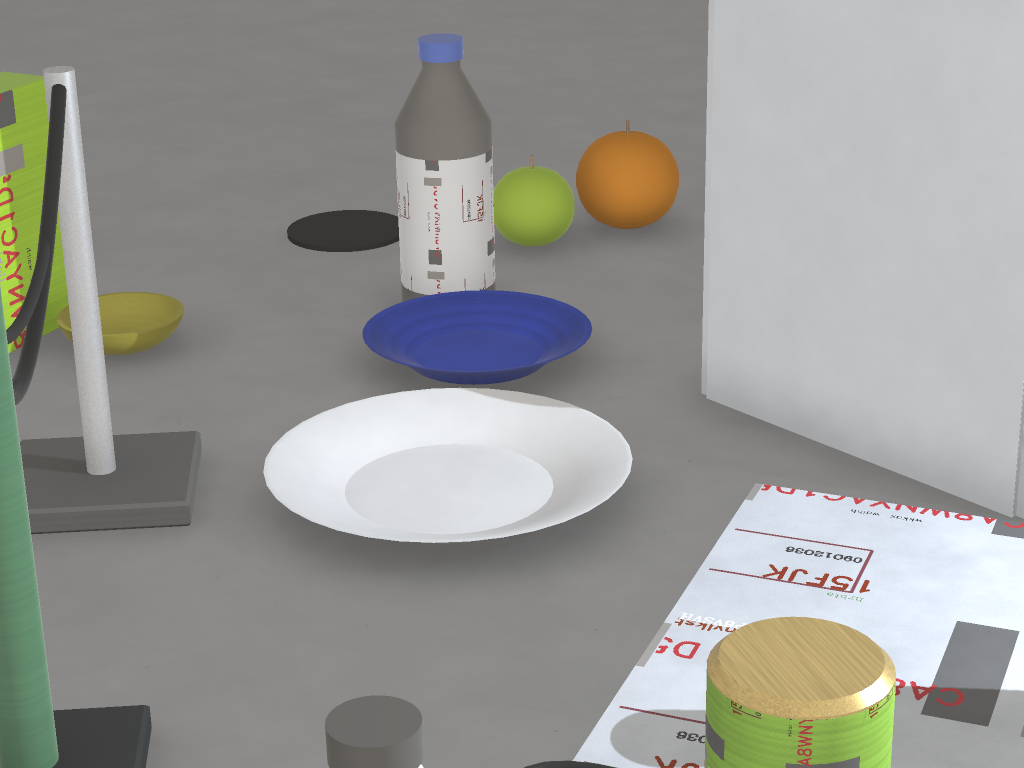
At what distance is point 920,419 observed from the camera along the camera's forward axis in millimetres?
1103

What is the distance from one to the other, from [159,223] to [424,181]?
0.32 metres

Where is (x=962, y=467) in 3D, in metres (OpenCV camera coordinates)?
(0.245, 0.045, 1.089)

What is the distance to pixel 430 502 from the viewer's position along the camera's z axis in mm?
1093

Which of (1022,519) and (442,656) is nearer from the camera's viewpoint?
(442,656)

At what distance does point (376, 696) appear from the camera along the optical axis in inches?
24.79

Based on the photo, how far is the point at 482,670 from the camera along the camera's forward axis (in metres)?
0.94

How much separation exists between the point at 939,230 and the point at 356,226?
1.969ft

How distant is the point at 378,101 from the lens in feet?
6.28

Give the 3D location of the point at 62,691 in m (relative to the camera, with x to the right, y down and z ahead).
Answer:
(-0.208, 0.142, 0.925)

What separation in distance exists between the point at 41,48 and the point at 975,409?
1.37m

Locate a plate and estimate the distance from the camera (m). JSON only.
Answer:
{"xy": [477, 334], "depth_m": 1.327}

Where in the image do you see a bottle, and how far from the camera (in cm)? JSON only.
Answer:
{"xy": [444, 177], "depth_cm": 133.3}

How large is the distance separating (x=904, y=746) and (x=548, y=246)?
27.65 inches

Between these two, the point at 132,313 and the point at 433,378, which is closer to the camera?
the point at 433,378

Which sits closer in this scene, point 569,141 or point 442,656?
point 442,656

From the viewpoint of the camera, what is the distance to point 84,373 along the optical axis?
1.08 metres

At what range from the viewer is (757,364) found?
1189mm

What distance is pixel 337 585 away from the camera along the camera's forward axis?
1015 millimetres
